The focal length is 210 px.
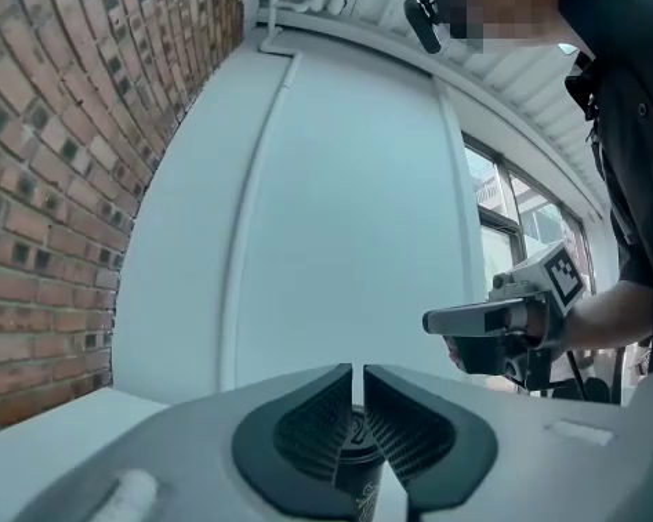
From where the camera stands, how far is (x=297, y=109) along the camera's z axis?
0.782m

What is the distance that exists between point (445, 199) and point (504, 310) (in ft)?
2.765

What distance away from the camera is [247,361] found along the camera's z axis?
56.3cm

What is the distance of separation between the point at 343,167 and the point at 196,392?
0.896 metres

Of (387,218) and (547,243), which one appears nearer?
(387,218)

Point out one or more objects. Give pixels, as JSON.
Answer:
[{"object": "bottle", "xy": [361, 497]}]

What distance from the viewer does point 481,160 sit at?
1.470m

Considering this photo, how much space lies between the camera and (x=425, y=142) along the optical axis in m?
0.890

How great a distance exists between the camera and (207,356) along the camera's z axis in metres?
0.538

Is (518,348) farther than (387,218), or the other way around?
(387,218)

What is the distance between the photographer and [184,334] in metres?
0.539

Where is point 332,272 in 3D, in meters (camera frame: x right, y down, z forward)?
(0.017, 0.037, 0.663)

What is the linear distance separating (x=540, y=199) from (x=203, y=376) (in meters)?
3.233

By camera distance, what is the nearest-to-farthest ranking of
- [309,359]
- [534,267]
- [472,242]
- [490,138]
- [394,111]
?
[534,267] < [309,359] < [472,242] < [394,111] < [490,138]

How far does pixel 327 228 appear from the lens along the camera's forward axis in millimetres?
692

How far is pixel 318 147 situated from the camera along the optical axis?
2.483 ft

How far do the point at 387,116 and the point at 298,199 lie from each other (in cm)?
65.7

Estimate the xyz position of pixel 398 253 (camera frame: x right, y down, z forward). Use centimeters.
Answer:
(25.9, -2.8, 72.2)
